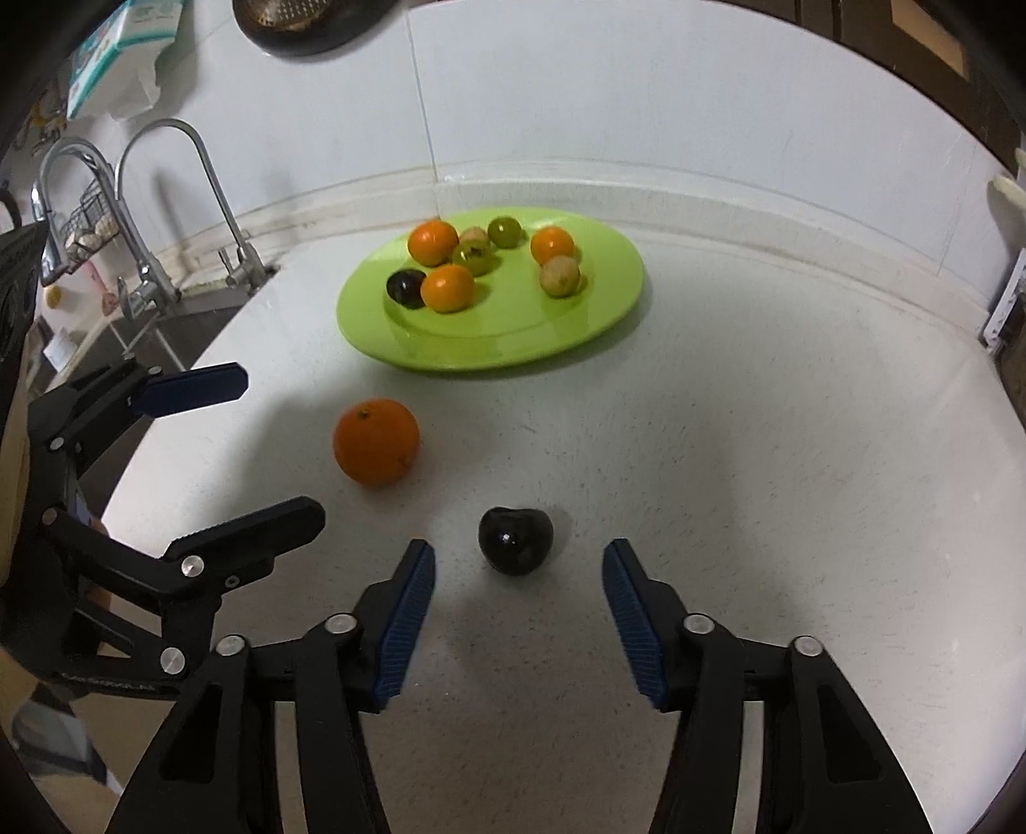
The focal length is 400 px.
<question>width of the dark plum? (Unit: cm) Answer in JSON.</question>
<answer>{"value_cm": 2.8}</answer>
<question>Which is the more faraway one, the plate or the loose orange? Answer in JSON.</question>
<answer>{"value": "plate"}</answer>
